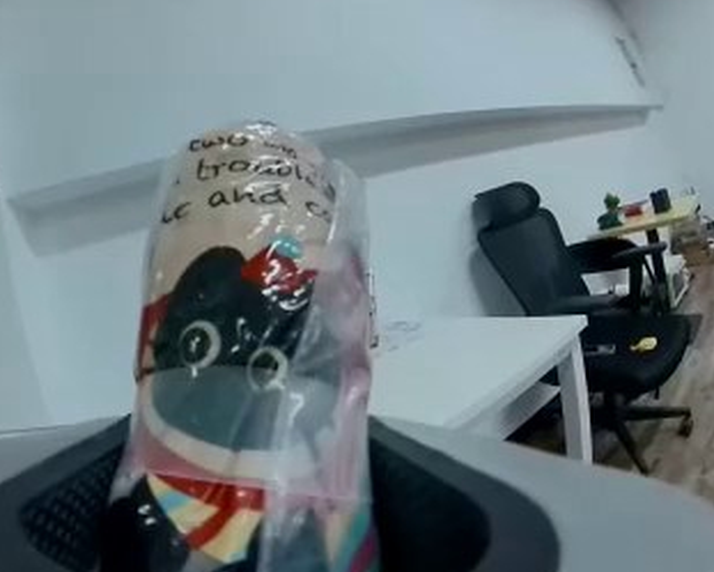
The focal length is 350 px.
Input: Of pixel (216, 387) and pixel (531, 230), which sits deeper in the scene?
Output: pixel (531, 230)
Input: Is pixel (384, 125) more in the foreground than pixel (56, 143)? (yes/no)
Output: no
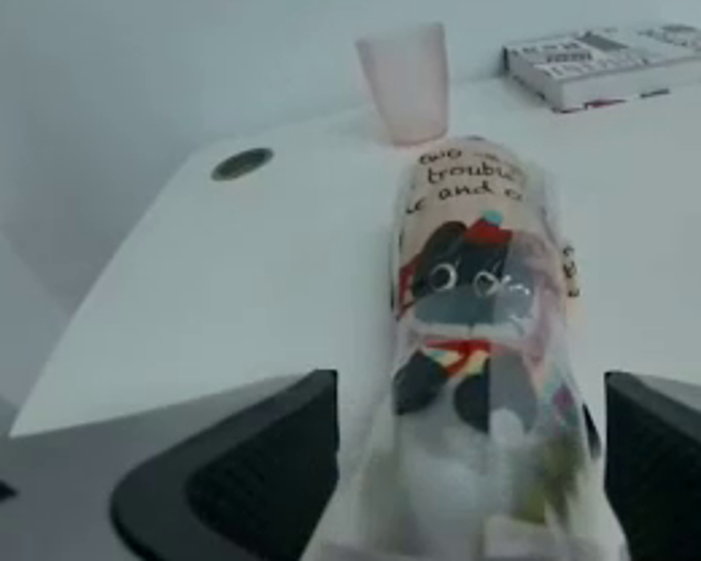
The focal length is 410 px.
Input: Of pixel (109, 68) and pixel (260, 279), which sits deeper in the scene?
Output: pixel (109, 68)
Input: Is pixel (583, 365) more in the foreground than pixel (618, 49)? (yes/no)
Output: yes
